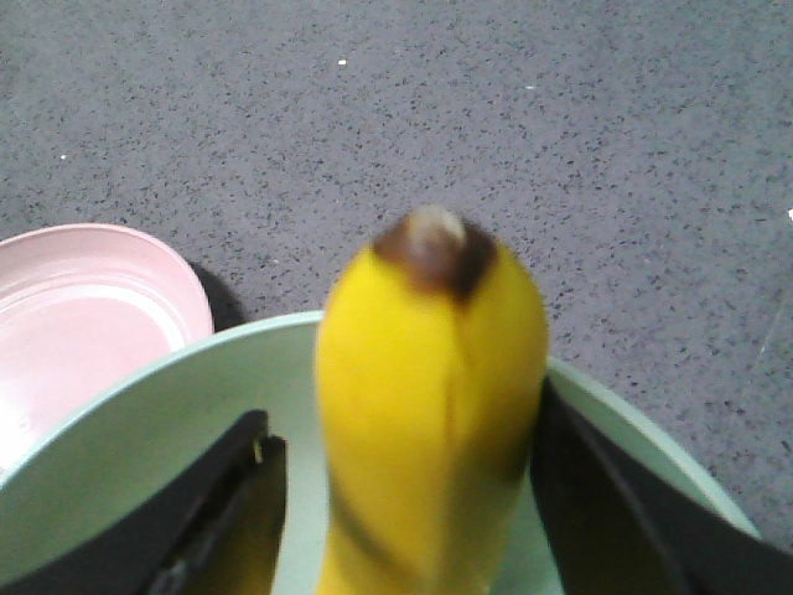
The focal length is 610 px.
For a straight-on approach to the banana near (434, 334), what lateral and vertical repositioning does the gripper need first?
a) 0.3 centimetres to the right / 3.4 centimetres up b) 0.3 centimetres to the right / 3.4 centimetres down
a
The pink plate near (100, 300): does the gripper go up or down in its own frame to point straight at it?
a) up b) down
b
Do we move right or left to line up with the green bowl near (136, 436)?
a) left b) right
a
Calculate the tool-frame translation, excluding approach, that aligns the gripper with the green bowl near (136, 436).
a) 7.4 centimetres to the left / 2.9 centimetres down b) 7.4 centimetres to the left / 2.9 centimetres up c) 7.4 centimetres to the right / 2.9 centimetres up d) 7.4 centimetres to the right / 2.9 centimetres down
a
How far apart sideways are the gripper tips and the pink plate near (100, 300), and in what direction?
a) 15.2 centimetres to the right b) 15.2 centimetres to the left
b
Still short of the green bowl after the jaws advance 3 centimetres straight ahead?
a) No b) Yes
b
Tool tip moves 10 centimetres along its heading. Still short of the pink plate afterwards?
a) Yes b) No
a
